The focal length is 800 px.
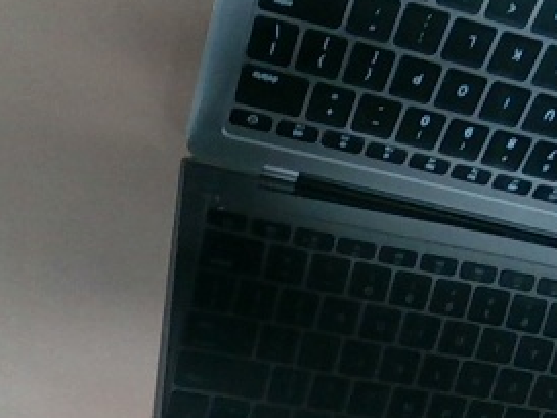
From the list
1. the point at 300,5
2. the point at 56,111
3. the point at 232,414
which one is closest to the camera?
the point at 232,414

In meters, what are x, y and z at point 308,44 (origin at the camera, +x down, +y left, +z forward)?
(-0.060, -0.011, 0.307)

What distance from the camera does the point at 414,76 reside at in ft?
1.032

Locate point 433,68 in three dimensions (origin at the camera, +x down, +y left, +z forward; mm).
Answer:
(-52, -59, 313)

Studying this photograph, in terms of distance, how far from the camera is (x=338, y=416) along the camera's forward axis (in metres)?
0.209

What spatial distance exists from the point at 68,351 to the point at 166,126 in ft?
0.423

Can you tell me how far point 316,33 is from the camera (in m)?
0.305

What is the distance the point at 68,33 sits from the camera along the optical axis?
0.306m

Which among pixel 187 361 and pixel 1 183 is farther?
pixel 1 183

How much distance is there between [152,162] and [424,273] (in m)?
0.120

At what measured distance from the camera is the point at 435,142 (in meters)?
0.328

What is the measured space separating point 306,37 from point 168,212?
3.71 inches

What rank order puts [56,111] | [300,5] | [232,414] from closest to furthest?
[232,414]
[300,5]
[56,111]

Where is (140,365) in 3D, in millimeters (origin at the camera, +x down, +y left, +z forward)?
(78, 68, 386)

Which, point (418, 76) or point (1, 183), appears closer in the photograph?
point (418, 76)

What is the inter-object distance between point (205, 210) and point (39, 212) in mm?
86

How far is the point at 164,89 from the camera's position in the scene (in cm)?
31.8

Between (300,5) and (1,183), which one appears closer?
(300,5)

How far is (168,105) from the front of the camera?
1.054 ft

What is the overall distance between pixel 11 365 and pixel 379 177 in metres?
0.202

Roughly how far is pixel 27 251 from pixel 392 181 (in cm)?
16.2

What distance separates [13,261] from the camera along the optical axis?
1.161 feet

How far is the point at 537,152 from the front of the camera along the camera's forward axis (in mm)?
332
